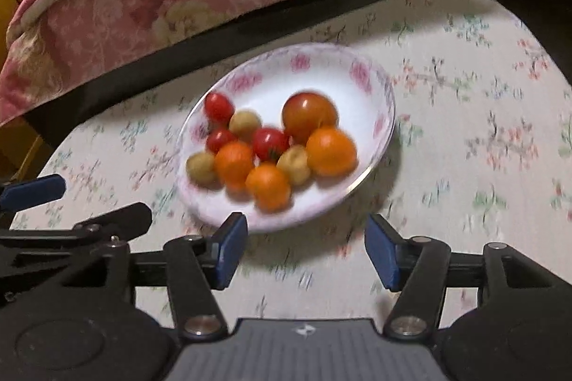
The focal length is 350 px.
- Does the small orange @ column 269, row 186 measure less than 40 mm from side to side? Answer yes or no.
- yes
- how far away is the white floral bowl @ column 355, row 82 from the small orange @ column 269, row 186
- around 117 mm
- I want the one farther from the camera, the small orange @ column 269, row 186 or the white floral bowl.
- the white floral bowl
